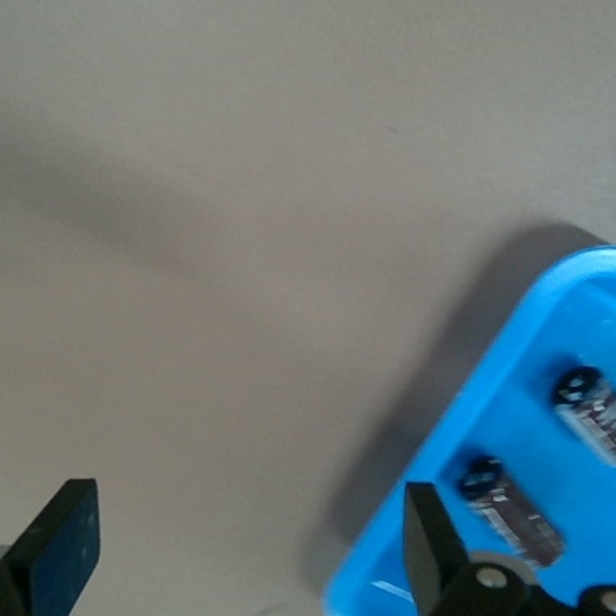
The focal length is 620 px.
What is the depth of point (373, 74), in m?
0.283
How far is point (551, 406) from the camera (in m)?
0.330
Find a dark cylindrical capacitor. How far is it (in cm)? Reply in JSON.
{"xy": [491, 489], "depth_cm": 32.0}
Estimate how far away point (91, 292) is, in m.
0.321
